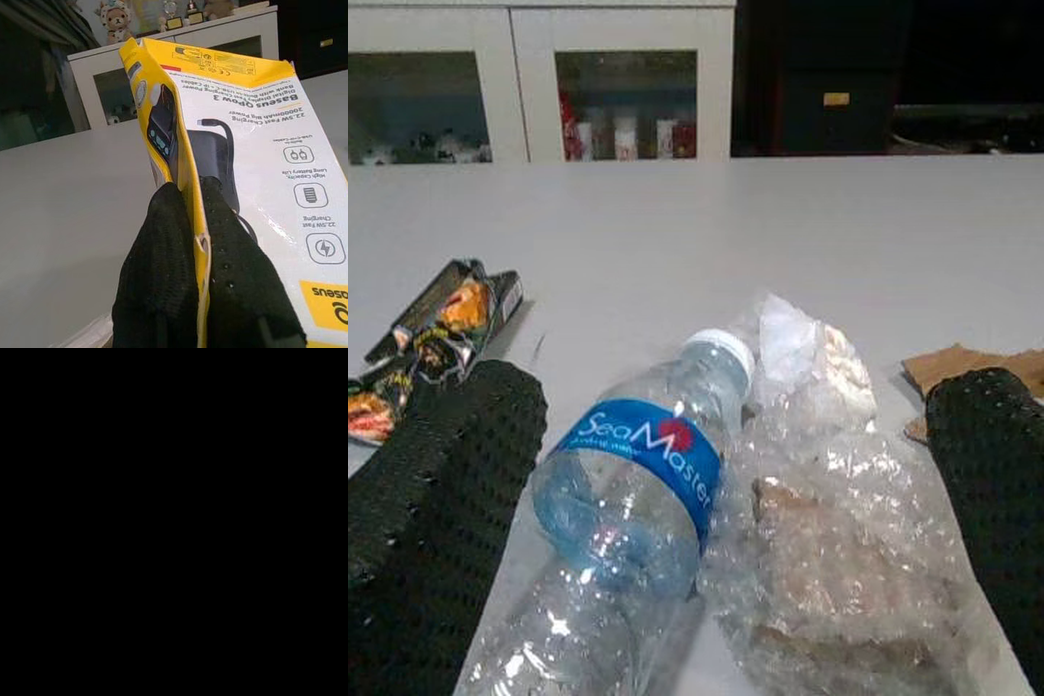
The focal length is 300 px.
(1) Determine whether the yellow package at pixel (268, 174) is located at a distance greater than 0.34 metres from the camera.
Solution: no
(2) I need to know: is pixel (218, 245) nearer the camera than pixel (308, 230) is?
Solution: yes
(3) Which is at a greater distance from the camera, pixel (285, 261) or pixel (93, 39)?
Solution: pixel (93, 39)
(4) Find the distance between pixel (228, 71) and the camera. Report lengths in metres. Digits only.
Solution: 0.183
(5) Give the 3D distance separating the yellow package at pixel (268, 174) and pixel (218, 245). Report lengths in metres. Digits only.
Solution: 0.082
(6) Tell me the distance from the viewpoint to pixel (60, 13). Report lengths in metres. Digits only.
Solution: 1.177
